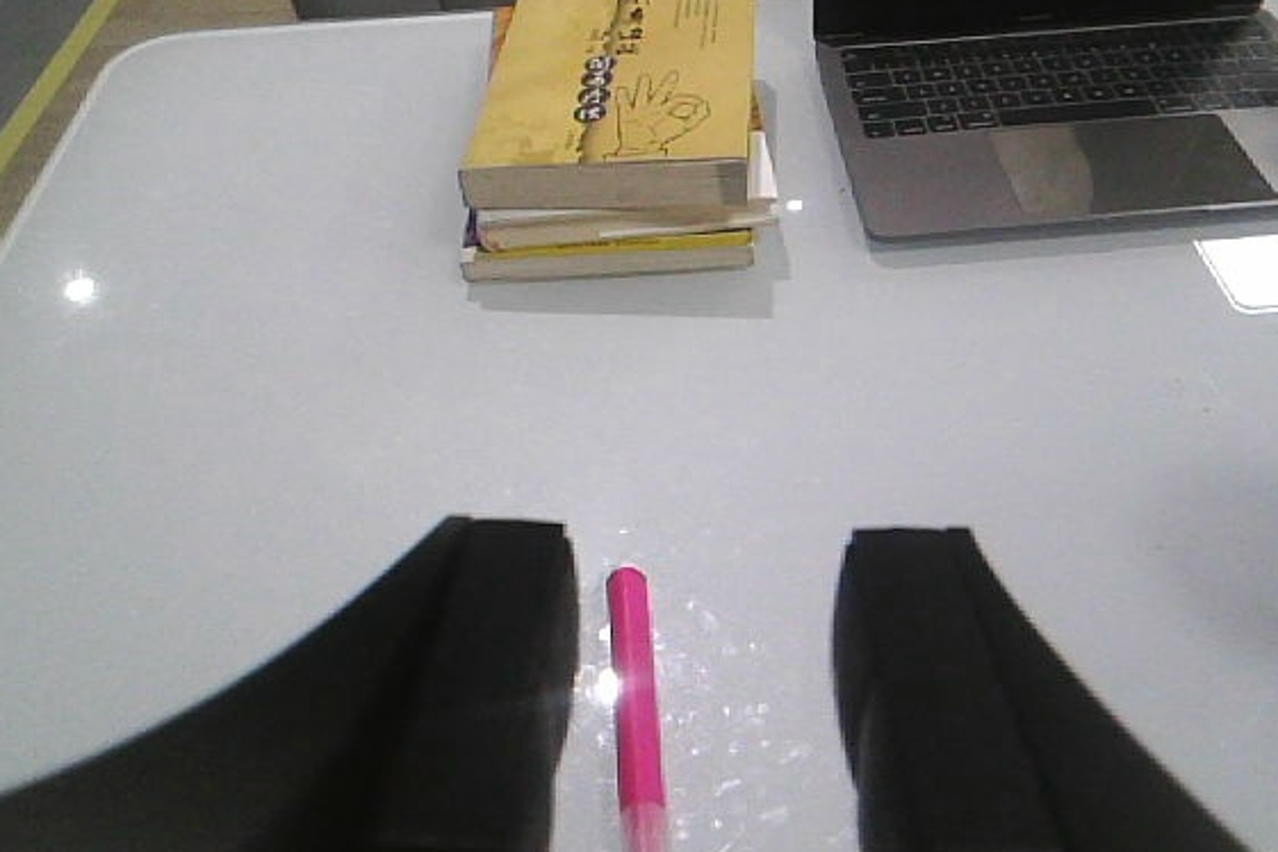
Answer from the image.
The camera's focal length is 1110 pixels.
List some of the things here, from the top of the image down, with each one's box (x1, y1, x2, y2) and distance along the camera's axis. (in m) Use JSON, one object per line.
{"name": "book", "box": [469, 130, 779, 251], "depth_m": 0.573}
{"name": "book", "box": [462, 228, 754, 282], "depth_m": 0.580}

